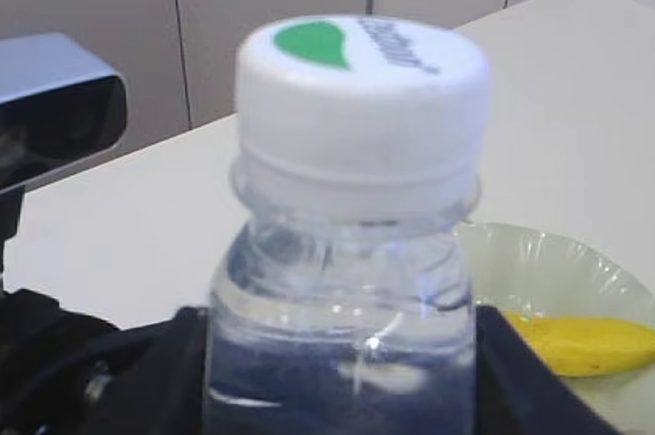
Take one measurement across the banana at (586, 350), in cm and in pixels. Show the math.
Actual span ~ 4.3 cm
Opposite edges: (585, 376), (588, 317)
Span in pixels = sqrt((588 - 585)**2 + (376 - 317)**2) = 59 px
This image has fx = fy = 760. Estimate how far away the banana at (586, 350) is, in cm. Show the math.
Distance from the camera = focal length * actual span / span in pixels = 760 * 4.3 / 59 = 55.4 cm
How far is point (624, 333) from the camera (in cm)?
54.9
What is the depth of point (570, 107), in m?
0.922
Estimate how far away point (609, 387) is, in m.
0.555
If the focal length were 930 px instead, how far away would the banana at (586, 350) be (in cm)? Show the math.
Distance from the camera = focal length * actual span / span in pixels = 930 * 4.3 / 59 = 67.8 cm
